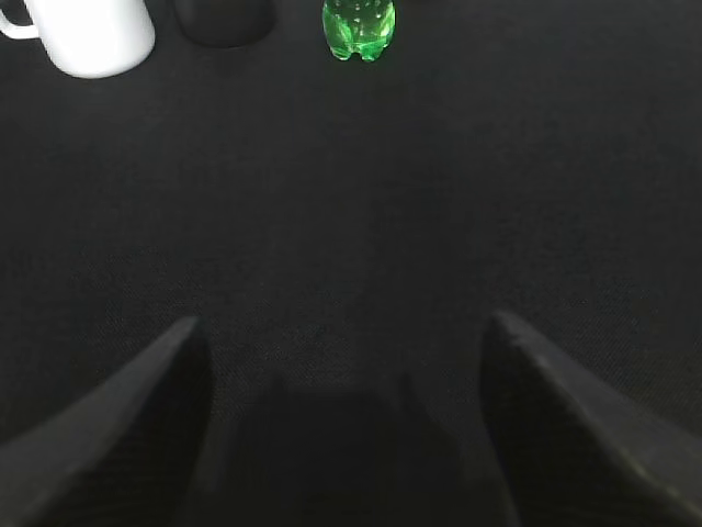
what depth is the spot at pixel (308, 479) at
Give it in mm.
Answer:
Roughly 262 millimeters.
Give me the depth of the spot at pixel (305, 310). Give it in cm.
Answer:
Roughly 31.6 centimeters.
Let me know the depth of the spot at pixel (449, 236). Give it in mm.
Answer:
Roughly 346 millimeters.
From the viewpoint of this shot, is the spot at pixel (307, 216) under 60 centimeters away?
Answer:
Yes.
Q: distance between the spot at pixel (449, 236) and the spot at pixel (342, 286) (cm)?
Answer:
Roughly 7.7 centimeters.
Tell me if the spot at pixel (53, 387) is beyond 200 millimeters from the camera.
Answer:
Yes.
